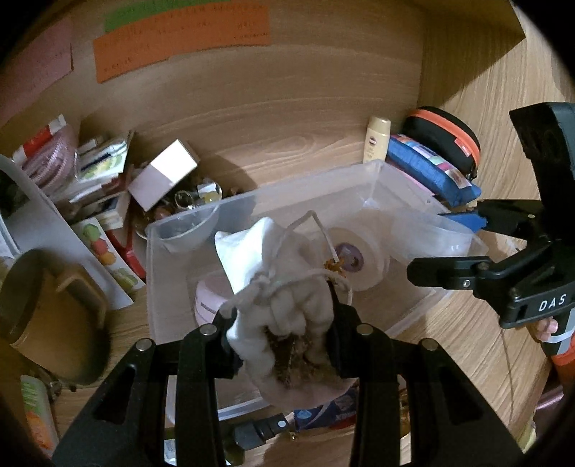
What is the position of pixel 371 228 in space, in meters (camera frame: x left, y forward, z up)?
(-0.101, 0.252, 0.003)

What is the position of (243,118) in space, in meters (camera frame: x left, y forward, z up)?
(0.055, 0.250, 0.142)

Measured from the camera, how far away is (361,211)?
270 mm

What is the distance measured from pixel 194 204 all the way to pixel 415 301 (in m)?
0.242

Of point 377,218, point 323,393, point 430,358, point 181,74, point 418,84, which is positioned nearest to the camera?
point 430,358

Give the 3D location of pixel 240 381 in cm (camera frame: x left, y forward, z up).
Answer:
(3.6, 14.1, -11.8)

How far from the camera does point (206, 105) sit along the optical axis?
218mm

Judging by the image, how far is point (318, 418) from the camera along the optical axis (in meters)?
0.115

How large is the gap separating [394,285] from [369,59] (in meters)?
0.331

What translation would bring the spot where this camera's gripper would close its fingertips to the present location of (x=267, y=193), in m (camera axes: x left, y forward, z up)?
(0.018, 0.070, 0.069)

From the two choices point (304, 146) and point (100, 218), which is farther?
point (304, 146)

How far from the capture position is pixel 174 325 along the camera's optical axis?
0.425 ft

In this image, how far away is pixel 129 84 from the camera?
15.4cm

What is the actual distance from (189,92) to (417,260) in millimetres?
271

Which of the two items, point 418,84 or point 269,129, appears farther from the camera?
point 418,84

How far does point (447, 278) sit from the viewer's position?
0.312 ft

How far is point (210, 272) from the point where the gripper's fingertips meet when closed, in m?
0.120

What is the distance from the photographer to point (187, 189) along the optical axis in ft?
0.713

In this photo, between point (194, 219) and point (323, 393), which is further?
point (194, 219)

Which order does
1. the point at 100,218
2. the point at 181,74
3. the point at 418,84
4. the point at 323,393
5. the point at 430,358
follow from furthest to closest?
the point at 418,84 > the point at 181,74 > the point at 100,218 > the point at 323,393 > the point at 430,358

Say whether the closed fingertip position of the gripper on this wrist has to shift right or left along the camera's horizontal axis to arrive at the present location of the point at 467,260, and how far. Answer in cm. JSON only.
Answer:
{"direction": "right", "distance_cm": 9.8}

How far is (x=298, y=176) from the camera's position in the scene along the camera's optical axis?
0.345 m

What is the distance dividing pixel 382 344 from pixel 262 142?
0.279 metres

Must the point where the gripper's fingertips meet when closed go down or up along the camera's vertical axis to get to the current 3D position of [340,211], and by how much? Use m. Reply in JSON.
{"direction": "up", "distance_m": 0.059}

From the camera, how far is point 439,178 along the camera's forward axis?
25.7 cm

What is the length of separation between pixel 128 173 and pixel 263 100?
0.600ft

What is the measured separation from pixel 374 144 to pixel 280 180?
16.7 centimetres
